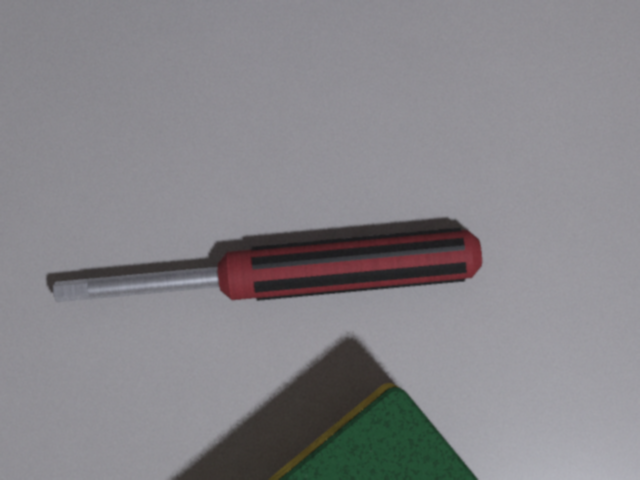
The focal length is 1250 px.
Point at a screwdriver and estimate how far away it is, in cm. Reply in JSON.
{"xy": [308, 268], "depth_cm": 35.0}
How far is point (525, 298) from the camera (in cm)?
36.4
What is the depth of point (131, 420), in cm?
36.1
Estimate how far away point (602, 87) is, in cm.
36.9
